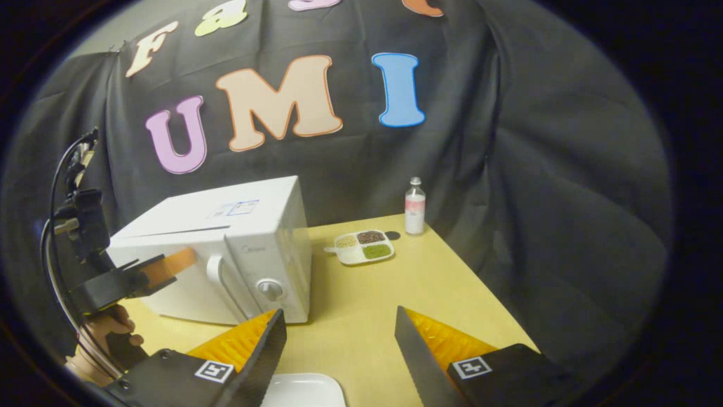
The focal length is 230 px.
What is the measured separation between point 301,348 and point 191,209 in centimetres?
39.9

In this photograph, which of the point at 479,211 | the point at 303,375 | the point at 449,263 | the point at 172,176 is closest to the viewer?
the point at 303,375

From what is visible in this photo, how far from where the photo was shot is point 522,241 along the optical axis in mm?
662

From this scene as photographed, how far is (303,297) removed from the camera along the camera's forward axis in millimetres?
376

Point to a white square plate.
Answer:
(304,401)

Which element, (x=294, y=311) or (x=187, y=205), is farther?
(x=187, y=205)

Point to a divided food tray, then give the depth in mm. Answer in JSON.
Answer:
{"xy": [367, 246], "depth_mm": 630}

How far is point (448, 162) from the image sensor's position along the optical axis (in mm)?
762

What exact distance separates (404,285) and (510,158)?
61.6 cm

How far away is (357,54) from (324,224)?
2.273 ft

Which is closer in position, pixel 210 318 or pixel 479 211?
pixel 210 318

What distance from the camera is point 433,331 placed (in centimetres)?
10.1

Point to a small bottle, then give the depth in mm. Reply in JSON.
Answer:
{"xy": [415, 206], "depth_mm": 636}

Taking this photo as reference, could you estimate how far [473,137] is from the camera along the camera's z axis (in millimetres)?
715

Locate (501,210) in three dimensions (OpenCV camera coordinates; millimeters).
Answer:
(548, 18, 752)

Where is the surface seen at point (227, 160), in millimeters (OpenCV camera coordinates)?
(-440, -173, 636)

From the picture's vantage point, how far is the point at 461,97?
2.123ft

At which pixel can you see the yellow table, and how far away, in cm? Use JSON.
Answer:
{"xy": [367, 298], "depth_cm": 44.5}

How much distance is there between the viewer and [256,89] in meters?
0.57

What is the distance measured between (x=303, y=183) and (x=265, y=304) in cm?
48.3

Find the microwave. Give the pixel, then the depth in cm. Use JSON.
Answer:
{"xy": [226, 242], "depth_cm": 27.7}

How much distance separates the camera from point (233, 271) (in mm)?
289
